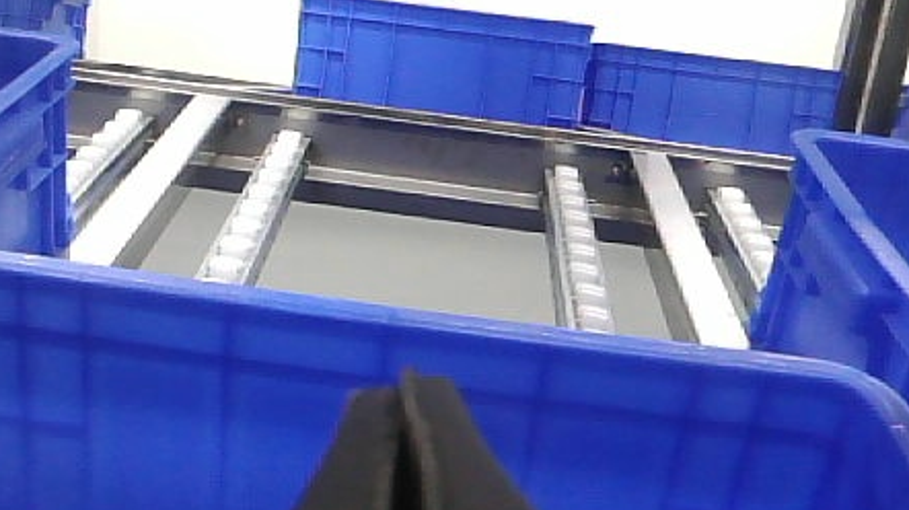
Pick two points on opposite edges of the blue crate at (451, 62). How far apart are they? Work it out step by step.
Physical size: about 36.5 cm
Edge pixels: (299, 42), (583, 77)
Size in pixels = sqrt((583 - 299)^2 + (77 - 42)^2) = 286 px
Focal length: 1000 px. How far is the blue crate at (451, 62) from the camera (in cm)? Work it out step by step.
Depth = focal length * physical size / size in pixels = 1000 * 36.5 / 286 = 127.6 cm
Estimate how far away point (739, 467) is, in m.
0.430
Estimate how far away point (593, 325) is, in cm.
74.7
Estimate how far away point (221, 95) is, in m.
1.031
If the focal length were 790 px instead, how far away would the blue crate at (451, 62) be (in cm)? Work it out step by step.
Depth = focal length * physical size / size in pixels = 790 * 36.5 / 286 = 100.8 cm
